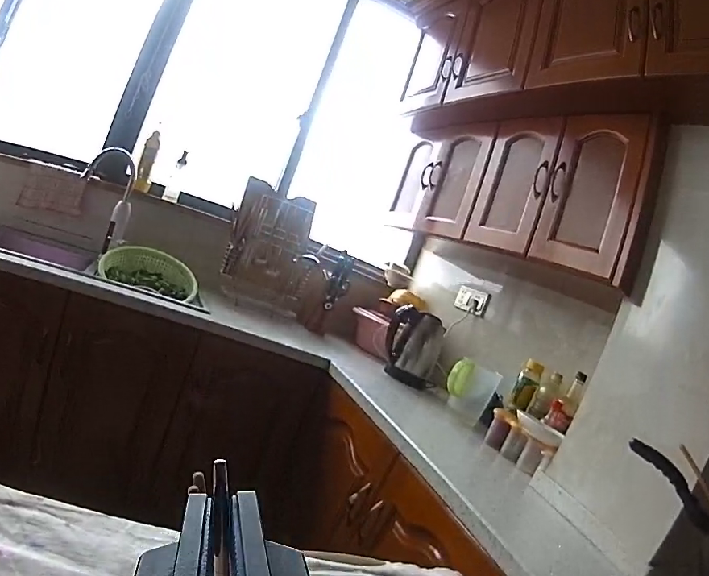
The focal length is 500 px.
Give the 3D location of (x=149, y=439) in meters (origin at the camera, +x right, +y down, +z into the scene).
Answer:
(-0.544, 0.403, 1.207)

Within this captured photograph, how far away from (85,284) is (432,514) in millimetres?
931

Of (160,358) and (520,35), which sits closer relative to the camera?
(160,358)

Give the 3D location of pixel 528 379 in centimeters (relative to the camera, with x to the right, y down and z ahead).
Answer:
(50.6, 23.4, 134.3)

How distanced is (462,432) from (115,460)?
929 millimetres

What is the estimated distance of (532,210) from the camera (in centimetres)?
125.2

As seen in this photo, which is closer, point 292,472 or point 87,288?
point 87,288

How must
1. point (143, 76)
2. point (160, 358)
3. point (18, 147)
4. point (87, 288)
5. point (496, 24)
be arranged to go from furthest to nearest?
point (143, 76) > point (18, 147) > point (496, 24) > point (160, 358) > point (87, 288)

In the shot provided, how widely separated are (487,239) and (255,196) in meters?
0.79

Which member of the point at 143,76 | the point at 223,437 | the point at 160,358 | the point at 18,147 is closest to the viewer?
the point at 160,358

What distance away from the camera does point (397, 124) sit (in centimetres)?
200.4

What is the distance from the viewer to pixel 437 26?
1785mm

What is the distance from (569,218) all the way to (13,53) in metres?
2.00

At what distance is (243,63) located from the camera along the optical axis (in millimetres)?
1876

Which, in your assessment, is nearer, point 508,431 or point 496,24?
point 508,431

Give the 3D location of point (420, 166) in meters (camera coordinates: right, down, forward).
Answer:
(0.269, -0.469, 1.886)

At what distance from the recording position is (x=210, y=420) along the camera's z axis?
1.26 meters

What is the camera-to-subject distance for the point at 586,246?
3.491ft

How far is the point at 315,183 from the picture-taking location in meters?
2.06

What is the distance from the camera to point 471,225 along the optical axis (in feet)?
4.84

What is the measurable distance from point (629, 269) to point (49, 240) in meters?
1.70

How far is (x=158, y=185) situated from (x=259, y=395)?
886 millimetres

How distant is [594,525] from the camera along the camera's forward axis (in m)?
0.81
